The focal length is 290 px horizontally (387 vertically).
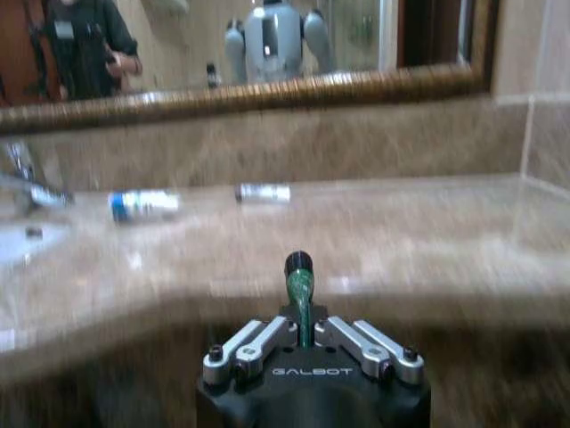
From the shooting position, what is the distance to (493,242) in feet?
1.170

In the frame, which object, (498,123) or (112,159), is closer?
(498,123)

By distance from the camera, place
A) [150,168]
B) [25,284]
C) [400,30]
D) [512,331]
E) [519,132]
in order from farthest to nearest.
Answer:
1. [400,30]
2. [150,168]
3. [519,132]
4. [25,284]
5. [512,331]

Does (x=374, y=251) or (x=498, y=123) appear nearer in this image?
(x=374, y=251)

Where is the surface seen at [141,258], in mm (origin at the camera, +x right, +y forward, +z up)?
(-205, 409, -40)

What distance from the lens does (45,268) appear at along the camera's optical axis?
407 millimetres

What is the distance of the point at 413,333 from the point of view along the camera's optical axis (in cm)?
31.3

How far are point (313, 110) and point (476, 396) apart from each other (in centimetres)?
48.2

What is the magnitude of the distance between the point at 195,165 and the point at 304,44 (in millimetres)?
954

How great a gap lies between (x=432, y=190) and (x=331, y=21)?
82.20 inches

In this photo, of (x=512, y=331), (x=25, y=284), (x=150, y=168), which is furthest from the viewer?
(x=150, y=168)

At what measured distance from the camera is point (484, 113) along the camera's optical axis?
0.574 meters

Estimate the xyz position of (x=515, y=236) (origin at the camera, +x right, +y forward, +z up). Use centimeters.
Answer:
(28.9, 36.3, -1.6)

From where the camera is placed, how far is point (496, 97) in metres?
0.572

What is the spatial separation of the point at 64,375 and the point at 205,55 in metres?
2.594

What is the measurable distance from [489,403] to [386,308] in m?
0.149

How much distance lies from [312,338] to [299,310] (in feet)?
0.075

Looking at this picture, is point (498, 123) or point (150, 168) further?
point (150, 168)

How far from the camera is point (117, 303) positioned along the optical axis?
1.069 ft

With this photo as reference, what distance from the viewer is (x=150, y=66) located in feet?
7.187

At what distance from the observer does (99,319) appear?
0.319 meters

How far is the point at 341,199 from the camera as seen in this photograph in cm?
55.8

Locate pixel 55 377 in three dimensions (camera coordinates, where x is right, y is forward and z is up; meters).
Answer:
(-0.254, 0.318, -0.130)
